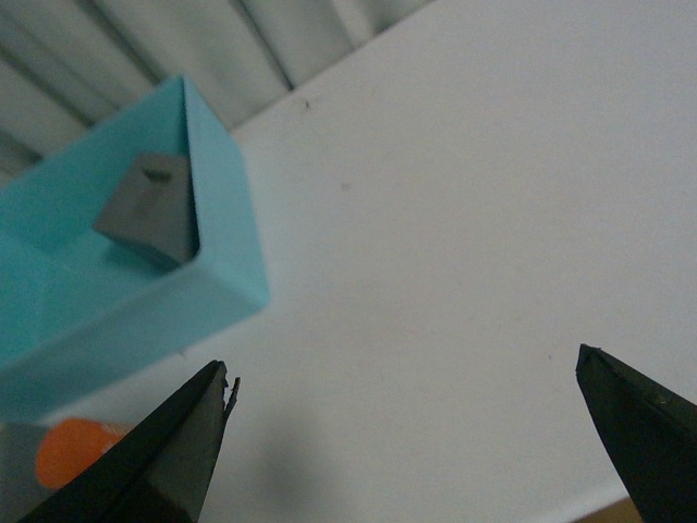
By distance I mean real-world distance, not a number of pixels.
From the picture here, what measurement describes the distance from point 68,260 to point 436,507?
0.492 meters

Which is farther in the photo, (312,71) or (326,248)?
(312,71)

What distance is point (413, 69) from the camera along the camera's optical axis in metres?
0.455

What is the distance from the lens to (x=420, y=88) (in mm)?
439

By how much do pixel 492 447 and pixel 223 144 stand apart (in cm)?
36.1

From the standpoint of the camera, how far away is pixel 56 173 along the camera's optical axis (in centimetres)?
45.6

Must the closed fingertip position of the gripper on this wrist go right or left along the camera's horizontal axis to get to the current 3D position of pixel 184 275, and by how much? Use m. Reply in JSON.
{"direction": "left", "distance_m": 0.119}

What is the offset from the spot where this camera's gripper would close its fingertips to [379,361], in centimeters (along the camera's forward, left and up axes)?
(22.9, -1.5, -4.9)

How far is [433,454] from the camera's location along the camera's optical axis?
0.287 metres

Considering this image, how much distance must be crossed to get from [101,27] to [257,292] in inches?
11.07

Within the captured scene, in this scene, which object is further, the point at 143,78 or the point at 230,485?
the point at 143,78

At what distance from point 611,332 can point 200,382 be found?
28.0cm

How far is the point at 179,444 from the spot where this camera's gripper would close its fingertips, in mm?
46

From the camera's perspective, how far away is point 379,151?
421 mm

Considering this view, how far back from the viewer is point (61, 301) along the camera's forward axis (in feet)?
1.618

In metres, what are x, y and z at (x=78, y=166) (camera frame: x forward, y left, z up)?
(0.456, 0.287, 0.107)

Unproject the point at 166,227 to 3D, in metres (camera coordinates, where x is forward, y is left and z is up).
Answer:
(0.371, 0.157, 0.034)

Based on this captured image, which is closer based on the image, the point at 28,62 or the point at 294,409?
the point at 294,409

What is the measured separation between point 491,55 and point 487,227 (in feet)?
0.645

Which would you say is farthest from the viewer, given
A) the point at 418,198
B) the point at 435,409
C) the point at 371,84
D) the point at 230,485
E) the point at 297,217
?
the point at 371,84

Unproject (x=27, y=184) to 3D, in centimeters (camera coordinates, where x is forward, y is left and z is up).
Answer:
(45.7, 34.2, 8.7)

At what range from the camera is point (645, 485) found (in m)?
0.081

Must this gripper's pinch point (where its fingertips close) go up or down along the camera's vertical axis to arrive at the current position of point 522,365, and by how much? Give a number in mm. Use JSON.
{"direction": "down", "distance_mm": 44}

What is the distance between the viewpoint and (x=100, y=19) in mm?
386

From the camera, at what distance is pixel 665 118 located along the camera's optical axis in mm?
333

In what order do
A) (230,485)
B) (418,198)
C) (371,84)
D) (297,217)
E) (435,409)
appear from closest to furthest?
(435,409) → (230,485) → (418,198) → (297,217) → (371,84)

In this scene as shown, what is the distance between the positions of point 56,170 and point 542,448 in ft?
1.686
